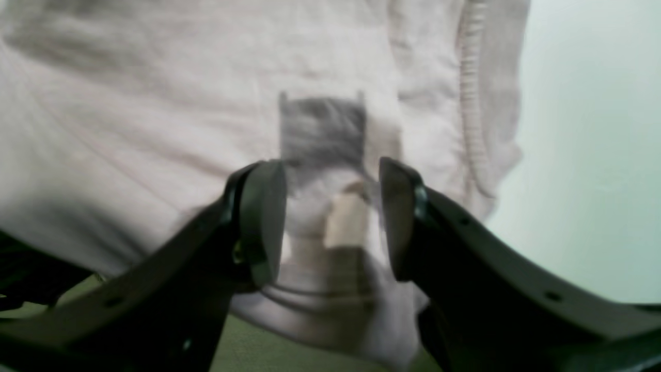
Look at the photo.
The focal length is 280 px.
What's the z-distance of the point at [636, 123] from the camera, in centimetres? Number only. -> 16.9
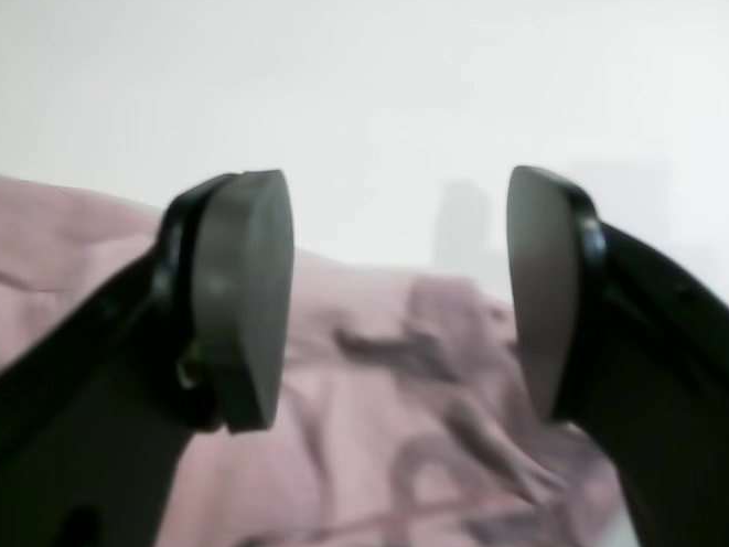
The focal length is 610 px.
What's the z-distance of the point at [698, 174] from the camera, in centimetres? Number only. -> 27.1
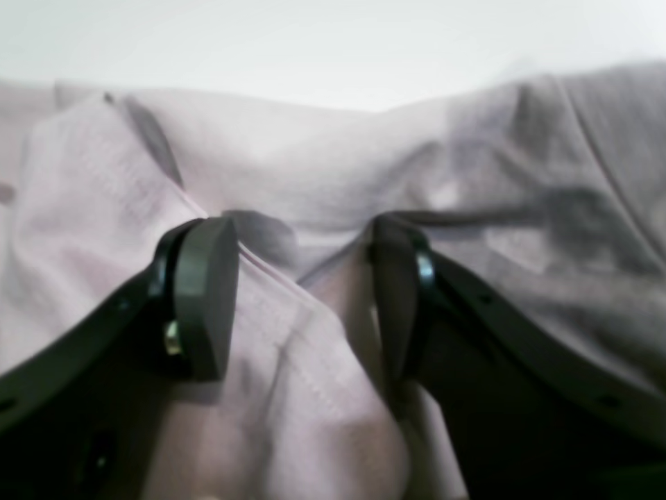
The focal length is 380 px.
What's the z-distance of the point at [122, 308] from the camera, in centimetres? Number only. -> 7.4
